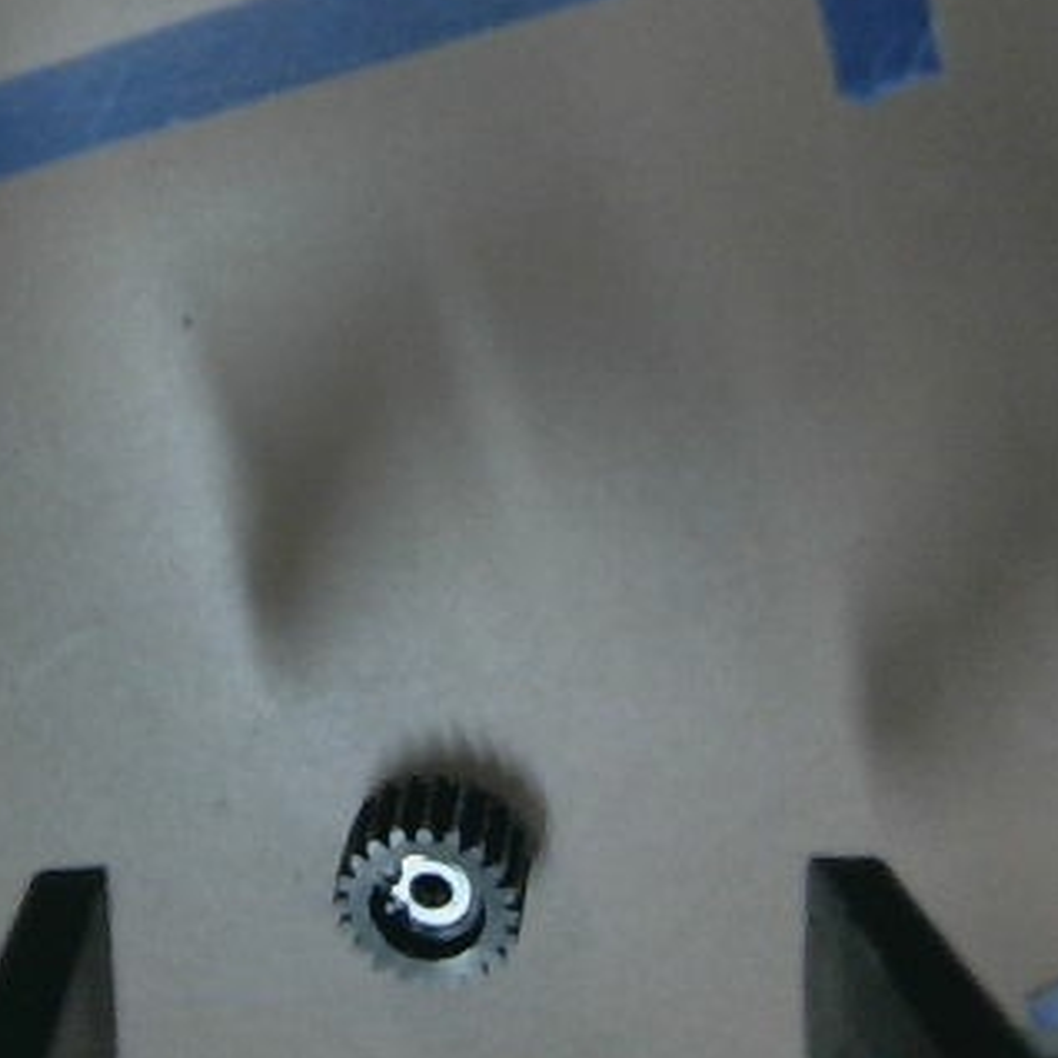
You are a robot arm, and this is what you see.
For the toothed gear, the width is 0.02 m.
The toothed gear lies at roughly 0.18 m from the camera.
